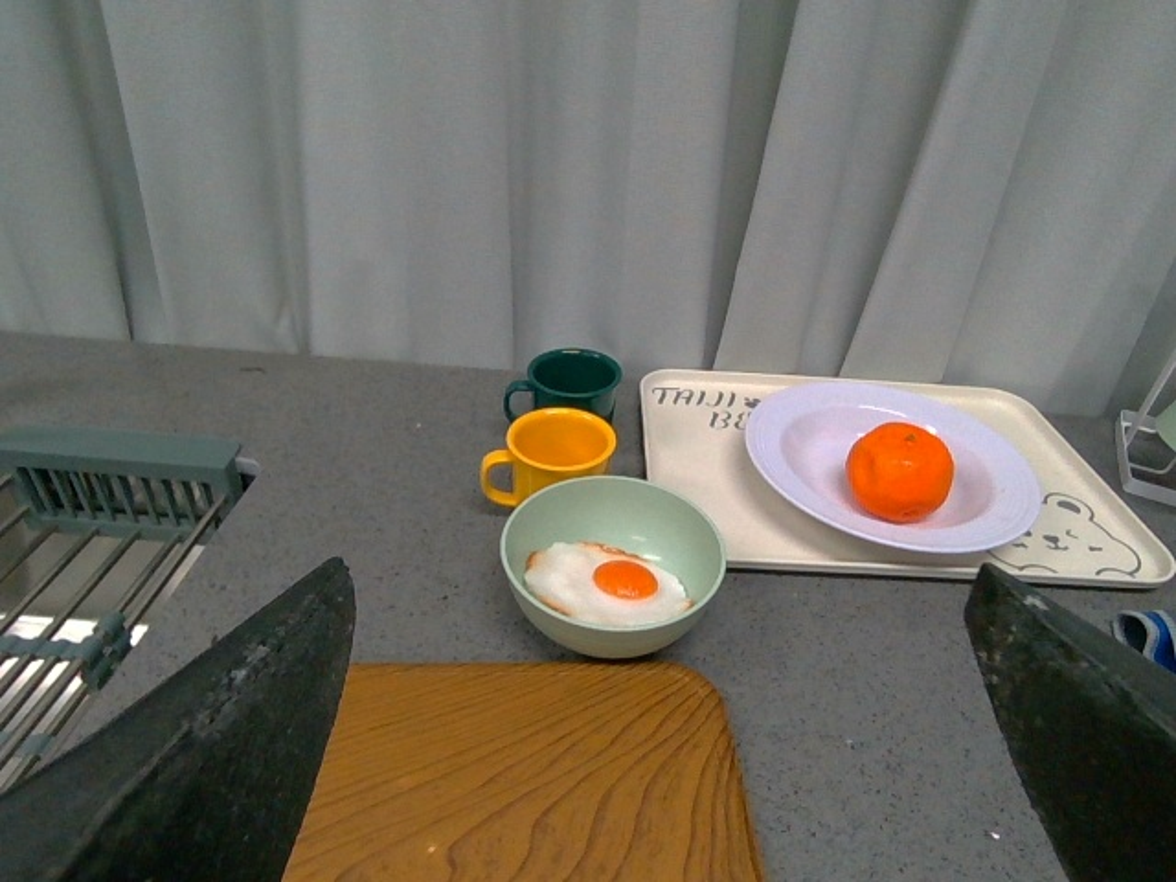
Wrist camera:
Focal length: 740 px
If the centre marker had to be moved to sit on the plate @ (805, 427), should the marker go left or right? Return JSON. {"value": "right"}
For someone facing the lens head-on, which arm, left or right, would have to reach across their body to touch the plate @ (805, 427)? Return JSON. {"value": "right"}
